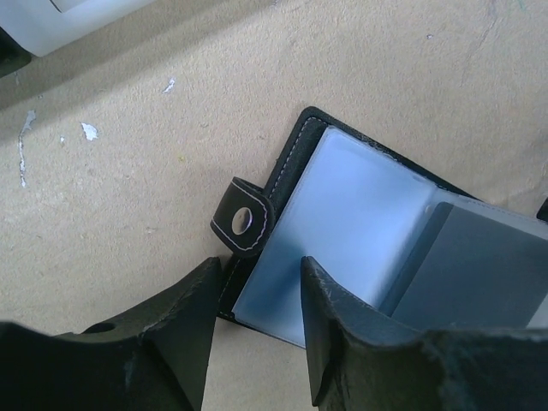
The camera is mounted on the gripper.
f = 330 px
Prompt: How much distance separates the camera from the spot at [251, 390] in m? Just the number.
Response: 0.169

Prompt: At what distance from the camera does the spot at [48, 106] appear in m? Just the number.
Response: 0.128

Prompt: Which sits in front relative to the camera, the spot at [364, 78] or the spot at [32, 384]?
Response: spot at [32, 384]

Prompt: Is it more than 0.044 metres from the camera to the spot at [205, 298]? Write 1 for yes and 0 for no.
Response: 1

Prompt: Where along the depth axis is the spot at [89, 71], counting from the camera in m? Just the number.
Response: 0.128

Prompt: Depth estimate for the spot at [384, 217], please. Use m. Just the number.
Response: 0.157

